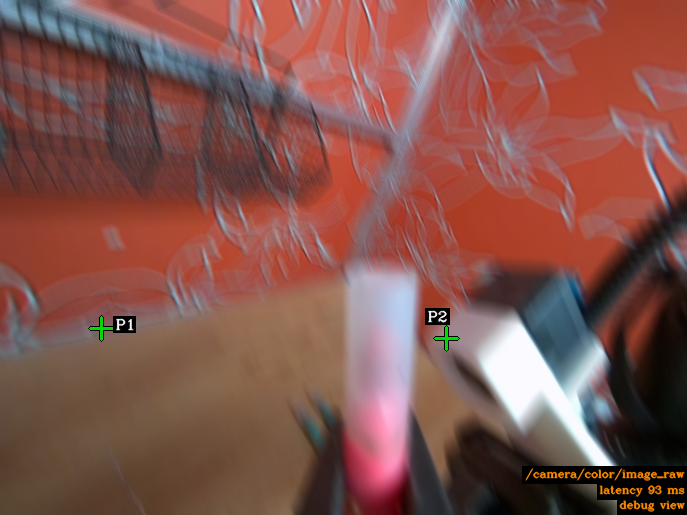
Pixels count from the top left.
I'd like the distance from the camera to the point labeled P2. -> 102 mm
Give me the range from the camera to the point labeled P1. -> 527 mm
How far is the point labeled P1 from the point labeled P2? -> 600 mm
